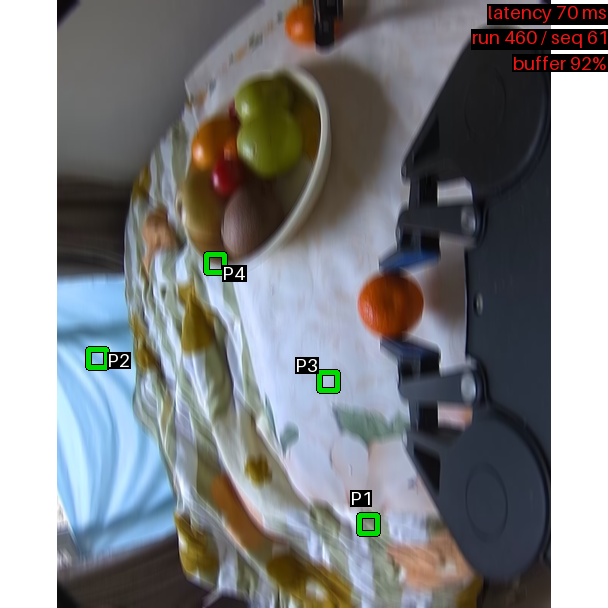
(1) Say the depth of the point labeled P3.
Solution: 219 mm or so.
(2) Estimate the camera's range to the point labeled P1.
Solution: The camera is 412 mm from the point labeled P1.
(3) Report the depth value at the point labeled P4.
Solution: The camera is 243 mm from the point labeled P4.
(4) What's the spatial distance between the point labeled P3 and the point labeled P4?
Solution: ~143 mm
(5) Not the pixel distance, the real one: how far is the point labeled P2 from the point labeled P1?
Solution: The distance is about 1300 mm.
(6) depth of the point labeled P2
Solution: Roughly 1006 mm from the viewpoint.
